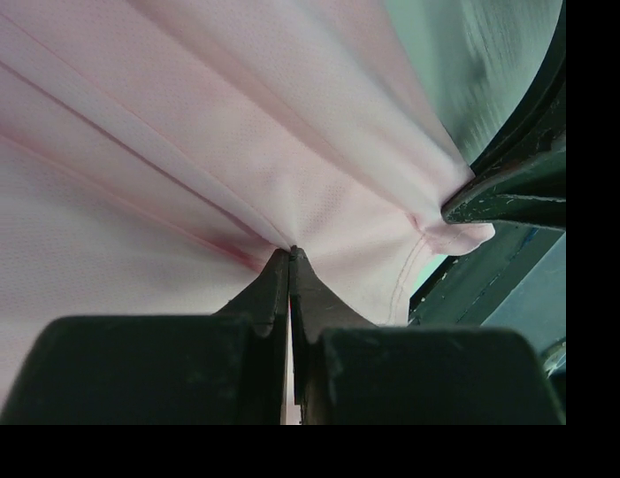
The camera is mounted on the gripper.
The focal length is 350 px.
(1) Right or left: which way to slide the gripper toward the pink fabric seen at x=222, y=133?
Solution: Left.
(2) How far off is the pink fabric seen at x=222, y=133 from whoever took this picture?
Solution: Roughly 11.5 cm from the viewpoint.
